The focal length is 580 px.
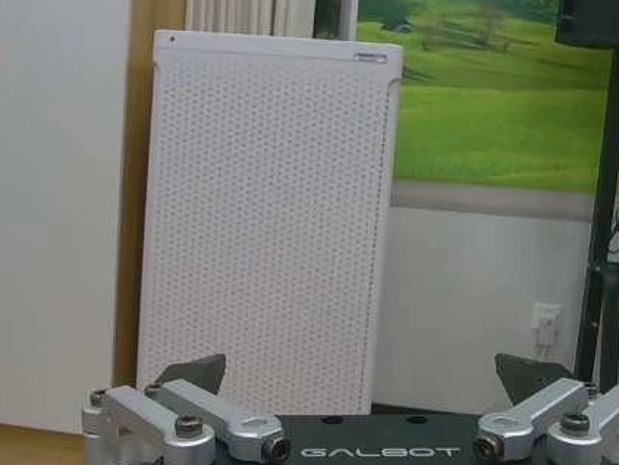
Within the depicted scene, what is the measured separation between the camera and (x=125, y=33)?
1313 millimetres

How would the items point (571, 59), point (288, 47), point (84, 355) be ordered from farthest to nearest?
point (571, 59) > point (84, 355) > point (288, 47)

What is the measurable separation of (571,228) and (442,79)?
58.2 centimetres

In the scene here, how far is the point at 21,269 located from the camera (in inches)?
55.03

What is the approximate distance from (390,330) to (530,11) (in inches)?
40.61

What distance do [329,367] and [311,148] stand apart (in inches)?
19.17

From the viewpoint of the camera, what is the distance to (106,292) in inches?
54.08

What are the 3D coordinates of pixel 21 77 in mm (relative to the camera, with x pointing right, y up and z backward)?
(-666, 359, -1355)

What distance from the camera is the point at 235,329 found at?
1.311 meters

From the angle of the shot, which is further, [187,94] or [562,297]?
[562,297]

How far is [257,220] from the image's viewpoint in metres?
1.284

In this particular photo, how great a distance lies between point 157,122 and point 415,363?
1.057 m

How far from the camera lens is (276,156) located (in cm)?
126.7

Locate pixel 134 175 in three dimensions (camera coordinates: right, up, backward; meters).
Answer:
(-0.415, 0.134, -1.386)

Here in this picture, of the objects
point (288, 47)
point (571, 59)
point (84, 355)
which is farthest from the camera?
point (571, 59)

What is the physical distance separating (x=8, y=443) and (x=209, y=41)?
1.124 m

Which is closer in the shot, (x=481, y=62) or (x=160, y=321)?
(x=160, y=321)

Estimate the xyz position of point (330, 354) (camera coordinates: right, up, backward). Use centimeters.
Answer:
(4.8, -27.3, -129.2)

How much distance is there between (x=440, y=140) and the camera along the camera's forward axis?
1713mm

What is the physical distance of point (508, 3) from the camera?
1.645 meters

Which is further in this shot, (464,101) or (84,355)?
(464,101)

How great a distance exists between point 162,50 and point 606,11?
3.484 ft

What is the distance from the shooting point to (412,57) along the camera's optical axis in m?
1.701
